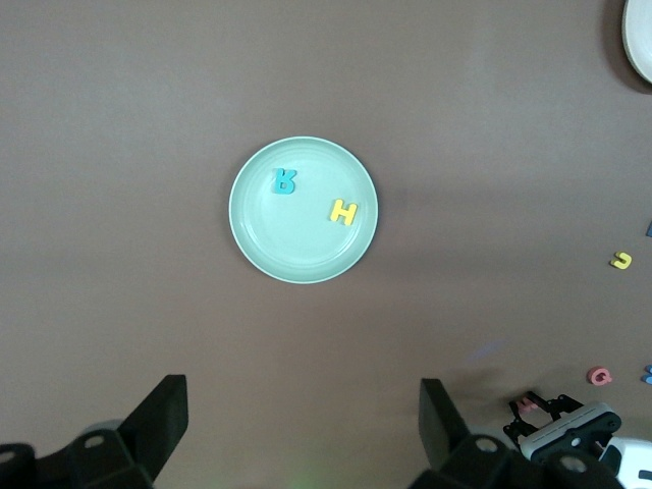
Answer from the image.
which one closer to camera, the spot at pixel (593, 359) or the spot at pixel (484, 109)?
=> the spot at pixel (484, 109)
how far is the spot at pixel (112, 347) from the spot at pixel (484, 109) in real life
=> 638 millimeters
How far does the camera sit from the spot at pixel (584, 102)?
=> 555 millimeters
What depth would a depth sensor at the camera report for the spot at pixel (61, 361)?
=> 582 millimeters
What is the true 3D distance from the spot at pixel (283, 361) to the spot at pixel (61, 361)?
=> 329 millimeters
